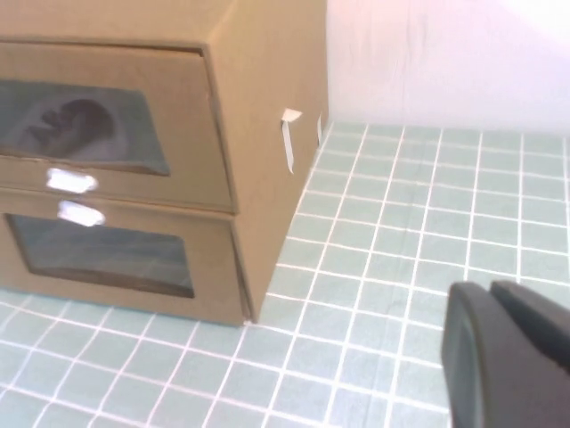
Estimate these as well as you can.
Please tell me the depth of pixel column 231, row 302 as seen from the camera. Tell me briefly.
=> Maybe 19.6 inches.
So how far away from us is pixel column 557, row 194 in this picture? Tell me briefly.
=> Estimated at 24.0 inches.
camera to pixel column 369, row 283 distance pls
Tell me briefly.
=> 21.5 inches, roughly.
